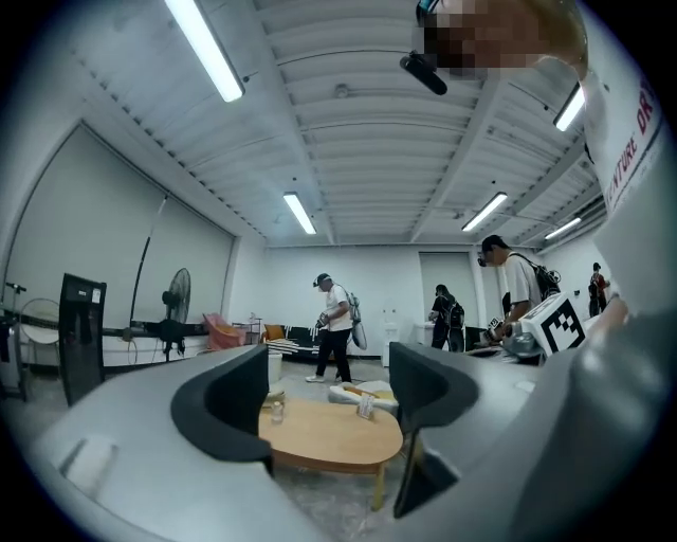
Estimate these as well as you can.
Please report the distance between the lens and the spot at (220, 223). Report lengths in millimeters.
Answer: 2742
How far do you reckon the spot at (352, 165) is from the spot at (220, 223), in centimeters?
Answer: 271.9
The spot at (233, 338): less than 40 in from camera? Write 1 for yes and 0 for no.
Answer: 0
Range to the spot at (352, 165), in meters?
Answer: 1.941
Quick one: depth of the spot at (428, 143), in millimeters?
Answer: 1470
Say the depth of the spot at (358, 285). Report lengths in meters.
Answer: 3.836
